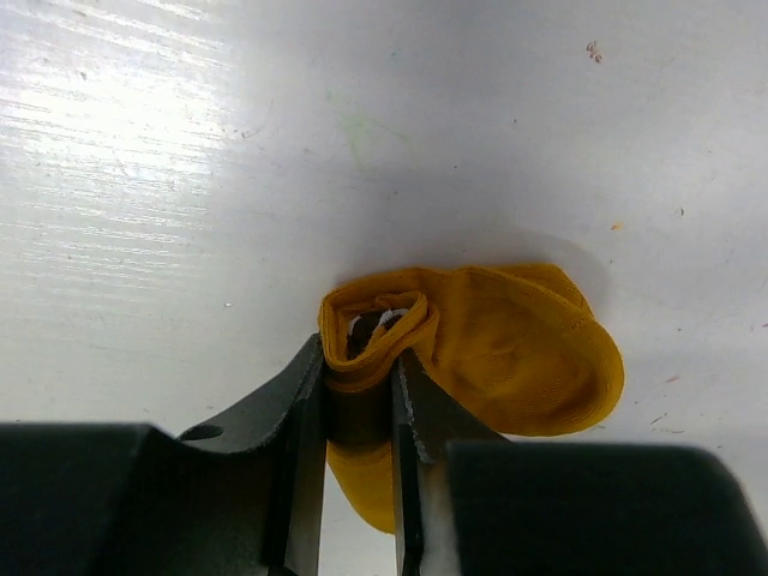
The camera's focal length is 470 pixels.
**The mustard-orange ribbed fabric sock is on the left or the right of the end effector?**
right

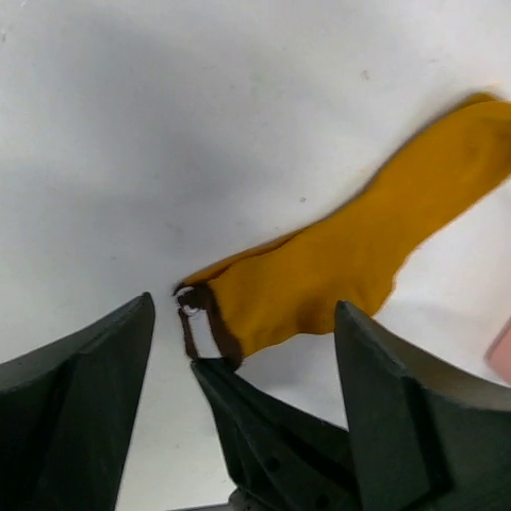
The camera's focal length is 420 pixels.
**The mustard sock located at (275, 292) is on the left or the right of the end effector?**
right

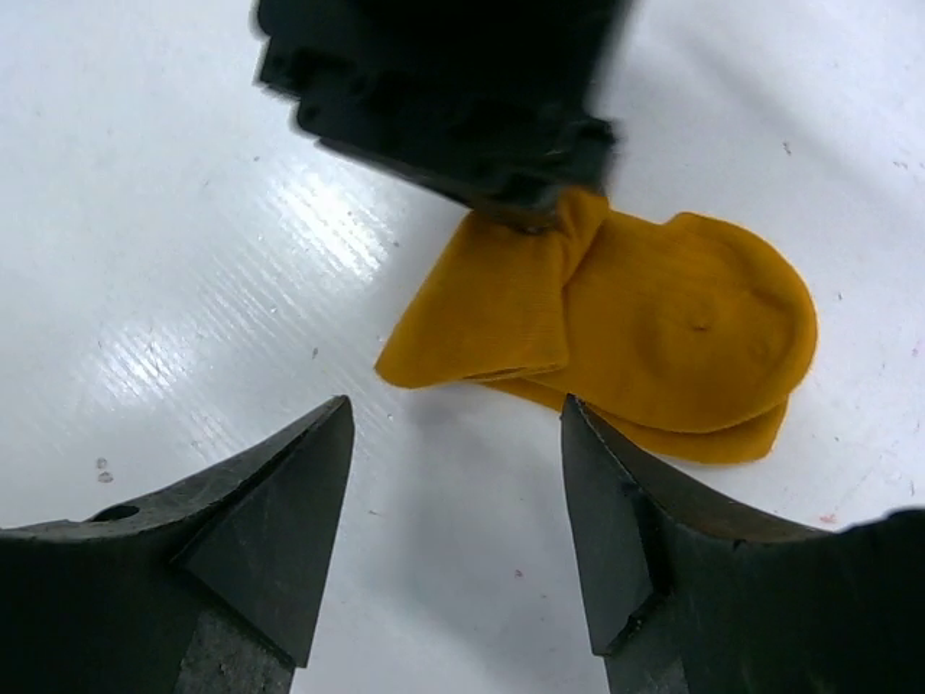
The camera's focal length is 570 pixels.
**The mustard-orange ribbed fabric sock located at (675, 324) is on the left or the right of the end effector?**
right

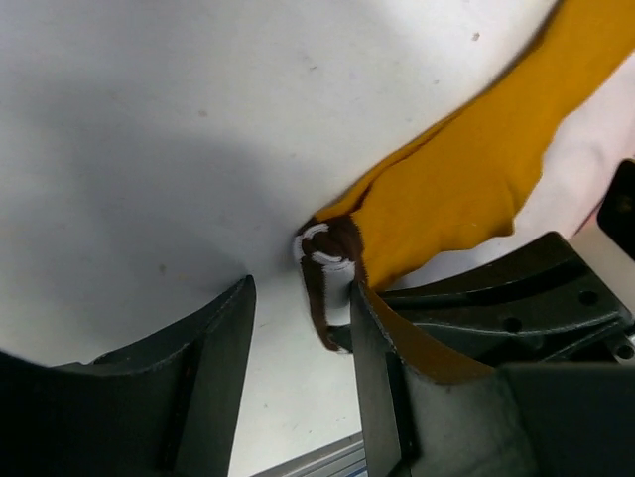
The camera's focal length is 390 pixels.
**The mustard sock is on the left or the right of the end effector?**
right

